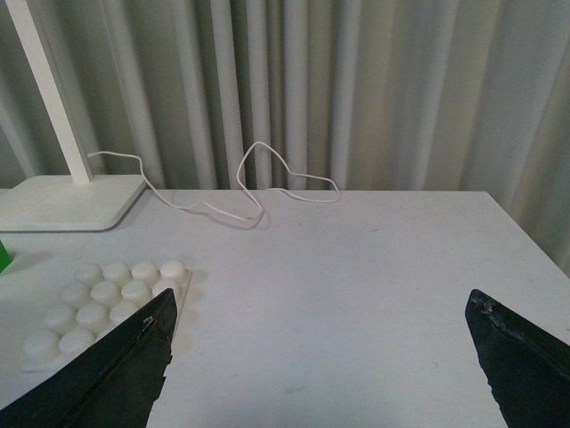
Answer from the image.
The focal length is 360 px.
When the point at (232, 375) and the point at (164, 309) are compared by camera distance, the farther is the point at (232, 375).
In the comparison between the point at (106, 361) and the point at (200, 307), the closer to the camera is the point at (106, 361).
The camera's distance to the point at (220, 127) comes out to 23.8 inches.
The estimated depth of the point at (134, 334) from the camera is 3.1 inches.
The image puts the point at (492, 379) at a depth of 3.5 inches.
